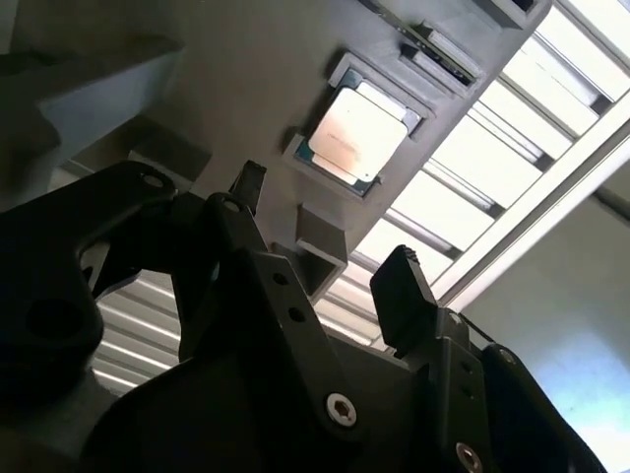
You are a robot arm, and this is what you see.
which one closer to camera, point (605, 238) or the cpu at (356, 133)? the cpu at (356, 133)
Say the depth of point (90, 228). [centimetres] 7.7cm
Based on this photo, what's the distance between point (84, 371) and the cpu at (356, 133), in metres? 0.172m
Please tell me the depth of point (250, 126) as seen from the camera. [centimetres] 21.6cm
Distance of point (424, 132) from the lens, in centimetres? 21.5cm
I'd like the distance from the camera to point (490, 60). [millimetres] 197mm
